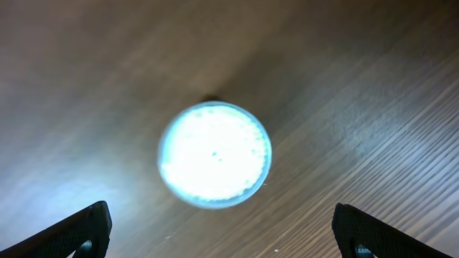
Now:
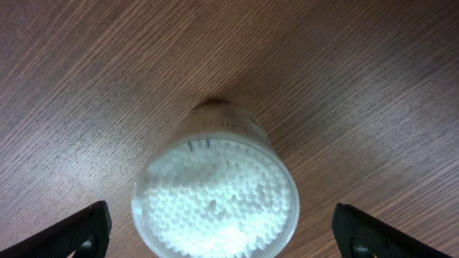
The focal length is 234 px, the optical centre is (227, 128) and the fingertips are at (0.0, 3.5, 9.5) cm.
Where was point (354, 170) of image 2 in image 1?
[319, 148]
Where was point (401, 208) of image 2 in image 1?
[360, 177]
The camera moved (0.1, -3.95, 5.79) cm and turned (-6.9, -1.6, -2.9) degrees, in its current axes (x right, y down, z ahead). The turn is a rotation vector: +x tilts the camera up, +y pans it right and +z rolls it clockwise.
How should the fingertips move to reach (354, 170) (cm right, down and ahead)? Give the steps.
In image 1: (319, 148)
Lens distortion: small
Without the rotation = (319, 148) rotated by (6.9, 1.6, 2.9) degrees = (326, 125)
Parallax in y = 125 − 170 = -45 px
Pixels from centre = 125 − 128 = -3 px
Depth = (focal length × move down − pixels from centre × move ahead) ÷ parallax = (234 × (-3.95) − (-3) × 5.79) ÷ (-45) = (-924.3 − (-17.37)) ÷ (-45) = -906.93 ÷ (-45) = 20.2 cm
Right of the camera ≈ 11.1 cm
Down from the camera ≈ 3.7 cm
From the fingertips = (right, down, depth) − fingertips = (11.1, 3.7, 20.2) − (0.0, 3.5, 9.5) = (11.1, 0.2, 10.7) cm
Between the fingers? no
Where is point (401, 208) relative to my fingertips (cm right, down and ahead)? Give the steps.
In image 1: (360, 177)
Lens distortion: small
Without the rotation = (360, 177) rotated by (6.9, 1.6, 2.9) degrees = (364, 155)
Parallax in y = 155 − 208 = -53 px
Pixels from centre = 155 − 128 = 27 px
Depth = (focal length × move down − pixels from centre × move ahead) ÷ parallax = (234 × (-3.95) − 27 × 5.79) ÷ (-53) = (-924.3 − 156.33) ÷ (-53) = -1080.63 ÷ (-53) = 20.4 cm
Right of the camera ≈ 15.5 cm
Down from the camera ≈ 7.1 cm
From the fingertips = (right, down, depth) − fingertips = (15.5, 7.1, 20.4) − (0.0, 3.5, 9.5) = (15.5, 3.6, 10.9) cm
Between the fingers? no
